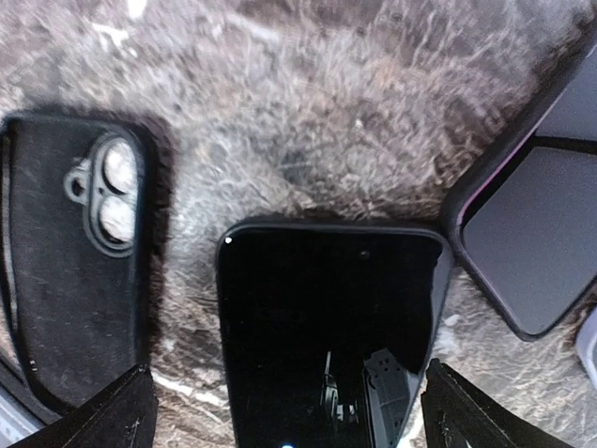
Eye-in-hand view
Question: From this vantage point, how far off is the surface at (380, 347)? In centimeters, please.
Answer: 10.2 cm

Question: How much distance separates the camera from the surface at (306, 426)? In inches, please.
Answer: 4.5 in

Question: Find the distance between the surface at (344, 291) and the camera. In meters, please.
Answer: 0.096 m

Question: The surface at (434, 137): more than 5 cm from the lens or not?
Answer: yes

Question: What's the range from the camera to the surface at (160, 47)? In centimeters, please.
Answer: 8.3 cm

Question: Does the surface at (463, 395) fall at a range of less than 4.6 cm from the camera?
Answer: no

